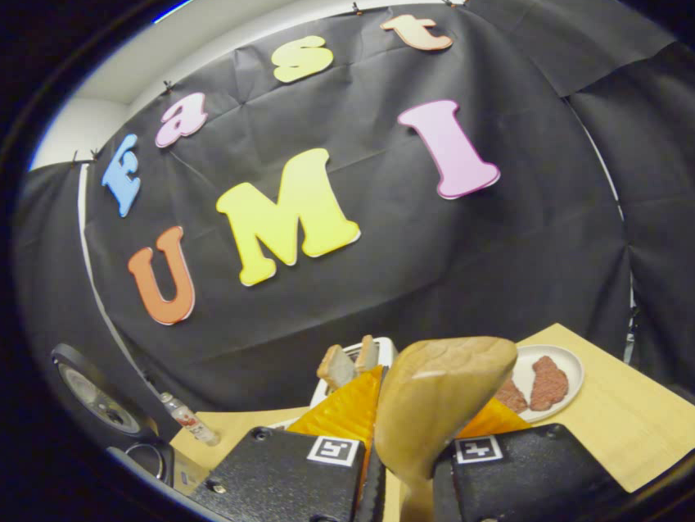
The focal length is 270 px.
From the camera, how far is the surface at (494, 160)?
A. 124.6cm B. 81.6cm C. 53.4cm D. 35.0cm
C.
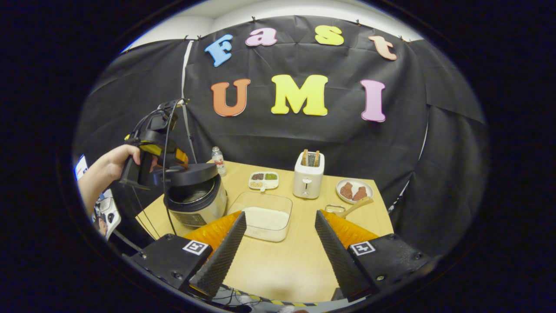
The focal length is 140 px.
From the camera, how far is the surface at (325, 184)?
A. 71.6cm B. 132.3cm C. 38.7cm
A.
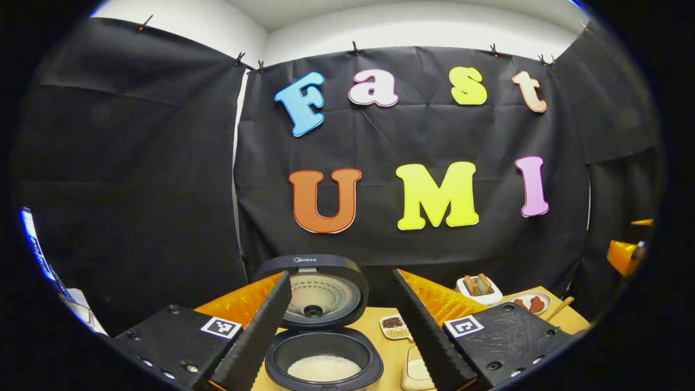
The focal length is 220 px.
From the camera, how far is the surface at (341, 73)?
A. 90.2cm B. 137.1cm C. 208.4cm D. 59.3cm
A.
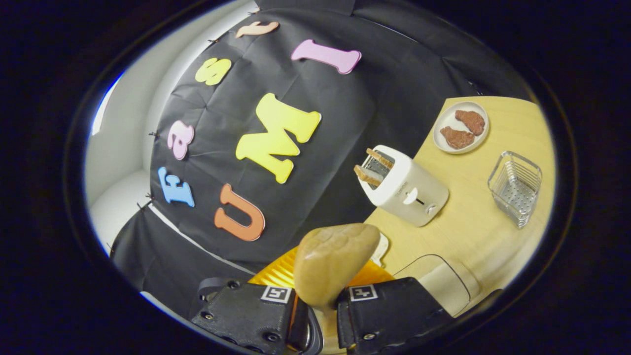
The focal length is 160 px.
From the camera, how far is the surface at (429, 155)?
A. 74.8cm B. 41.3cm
B.
